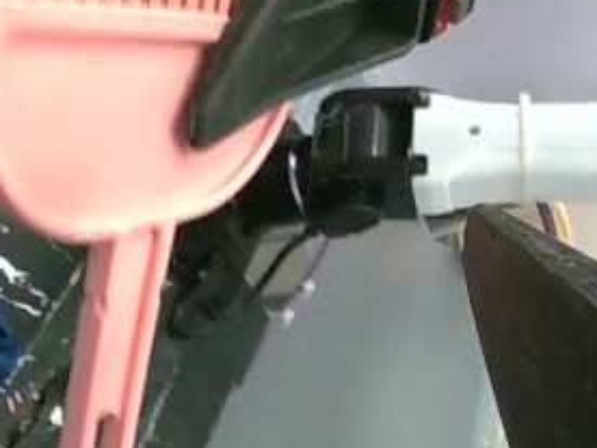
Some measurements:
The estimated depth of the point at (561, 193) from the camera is 20.5 inches.
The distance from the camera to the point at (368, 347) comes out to 30.3 inches.
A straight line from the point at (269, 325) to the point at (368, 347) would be 6.2 inches long.
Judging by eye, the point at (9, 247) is 17.4 inches from the camera.
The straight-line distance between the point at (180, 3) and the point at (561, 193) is 15.1 inches.
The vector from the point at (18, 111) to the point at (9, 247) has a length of 11.9 inches.
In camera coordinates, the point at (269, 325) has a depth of 25.2 inches.
